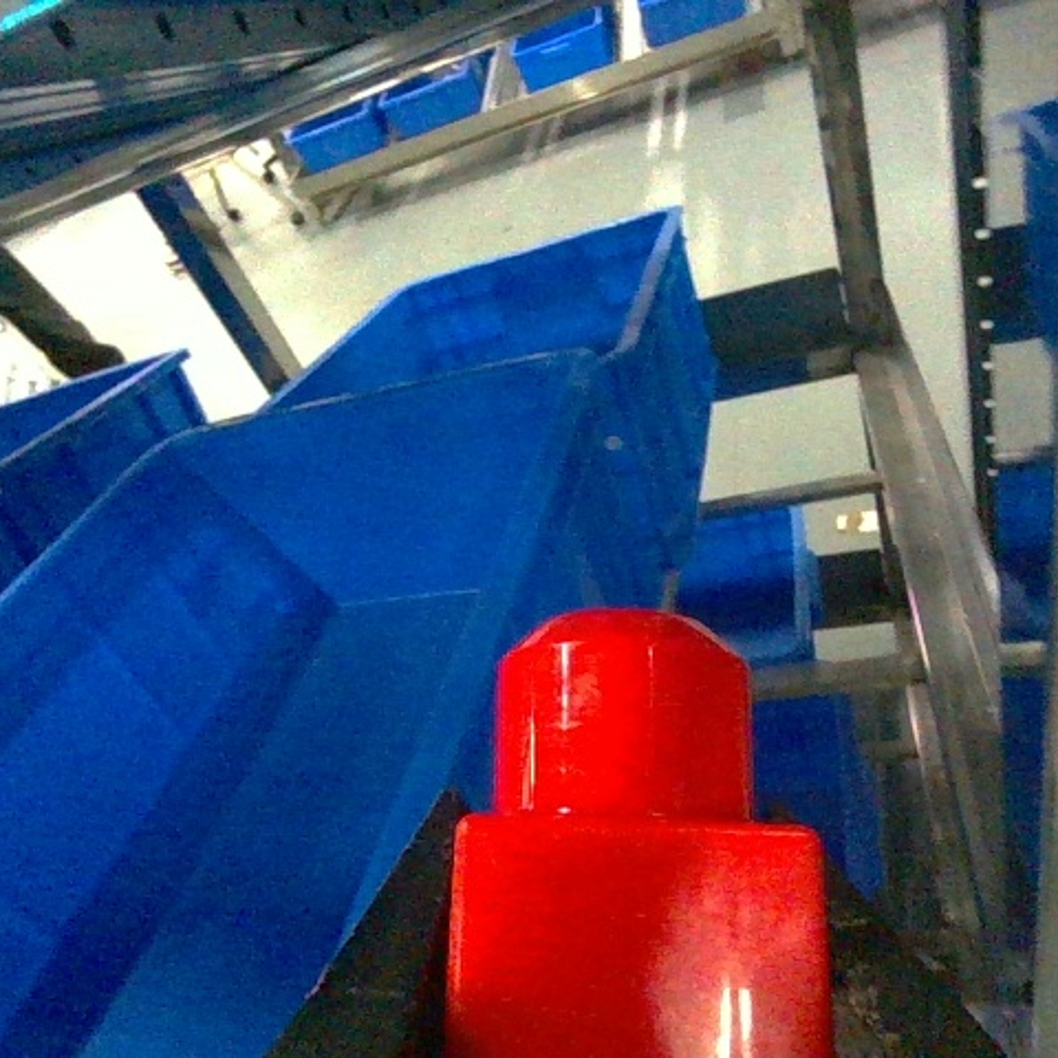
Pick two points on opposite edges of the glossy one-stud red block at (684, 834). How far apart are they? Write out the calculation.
Actual size ≈ 2.8 cm
Edge pixels: (459, 834), (812, 834)
Apparent size = 812 - 459 = 353 px
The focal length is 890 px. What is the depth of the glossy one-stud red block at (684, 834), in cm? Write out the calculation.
Distance = focal length × actual size / apparent size = 890 × 2.8 / 353 = 7.1 cm
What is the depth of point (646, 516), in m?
0.548
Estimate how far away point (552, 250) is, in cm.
91.2
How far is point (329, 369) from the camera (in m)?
0.805
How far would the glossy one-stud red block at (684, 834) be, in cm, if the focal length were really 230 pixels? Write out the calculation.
Distance = focal length × actual size / apparent size = 230 × 2.8 / 353 = 1.8 cm
